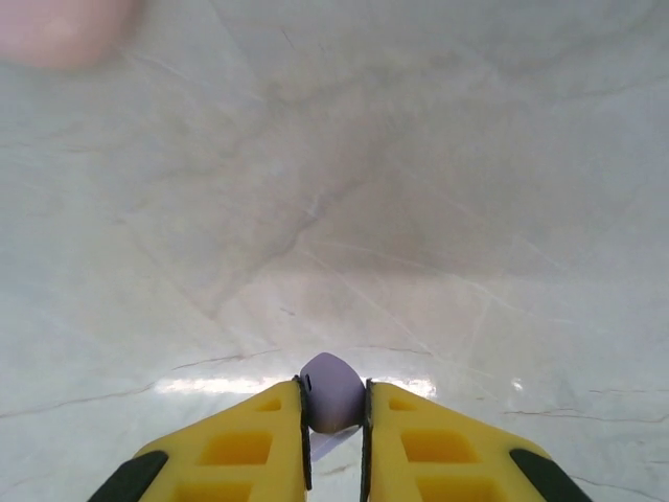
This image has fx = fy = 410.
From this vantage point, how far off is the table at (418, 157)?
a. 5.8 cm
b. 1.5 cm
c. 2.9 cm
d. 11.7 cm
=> d
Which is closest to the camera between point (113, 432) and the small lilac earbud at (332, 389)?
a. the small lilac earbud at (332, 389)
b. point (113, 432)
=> a
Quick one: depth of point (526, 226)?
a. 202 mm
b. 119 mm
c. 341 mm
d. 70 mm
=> b
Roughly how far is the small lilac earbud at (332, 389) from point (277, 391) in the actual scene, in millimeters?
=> 11 mm
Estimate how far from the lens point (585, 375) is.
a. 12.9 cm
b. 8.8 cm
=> a
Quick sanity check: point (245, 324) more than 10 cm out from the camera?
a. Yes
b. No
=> a
